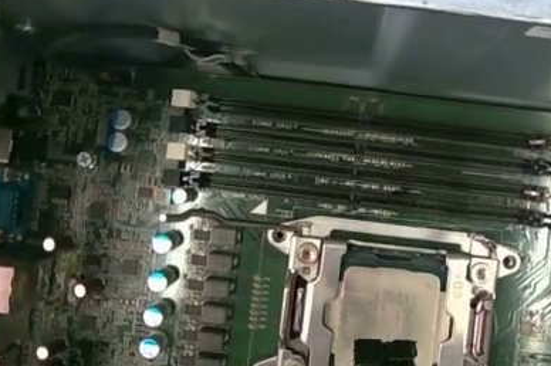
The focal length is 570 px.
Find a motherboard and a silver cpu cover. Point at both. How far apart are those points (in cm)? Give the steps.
Motherboard: at (202, 236), depth ≈ 22.7 cm
Silver cpu cover: at (367, 278), depth ≈ 22.0 cm
Difference across the image ≈ 6.8 cm
Depth difference = 22.7 - 22.0 = 0.7 cm
Distance = sqrt(difference across the image^2 + depth difference^2) = sqrt(6.8^2 + 0.7^2) = 6.8 cm
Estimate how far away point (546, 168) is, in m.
0.220
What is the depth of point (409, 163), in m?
0.229
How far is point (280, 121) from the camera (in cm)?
22.9
